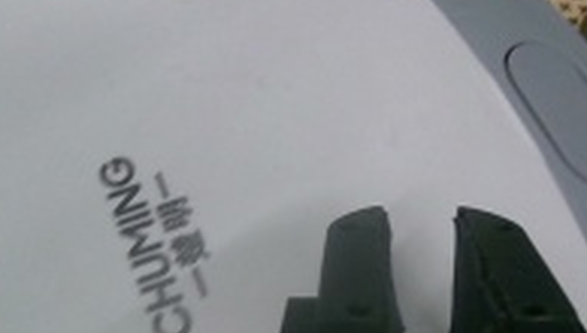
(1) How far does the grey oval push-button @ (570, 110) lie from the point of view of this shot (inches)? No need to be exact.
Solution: 6 in.
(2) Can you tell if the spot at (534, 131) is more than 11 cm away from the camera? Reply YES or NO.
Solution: YES.
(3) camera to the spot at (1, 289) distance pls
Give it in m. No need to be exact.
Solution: 0.10 m.
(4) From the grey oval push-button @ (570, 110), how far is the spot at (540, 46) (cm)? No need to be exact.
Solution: 2 cm.
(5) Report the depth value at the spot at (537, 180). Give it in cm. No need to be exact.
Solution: 13 cm.
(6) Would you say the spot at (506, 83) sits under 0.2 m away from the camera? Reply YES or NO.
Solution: YES.
